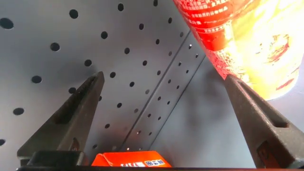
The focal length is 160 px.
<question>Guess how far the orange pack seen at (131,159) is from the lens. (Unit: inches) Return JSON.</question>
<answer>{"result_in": 6.4}</answer>
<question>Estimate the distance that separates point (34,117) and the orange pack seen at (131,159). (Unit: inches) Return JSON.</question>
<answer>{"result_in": 3.8}</answer>
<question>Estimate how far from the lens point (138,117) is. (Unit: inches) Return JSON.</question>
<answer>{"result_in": 7.5}</answer>
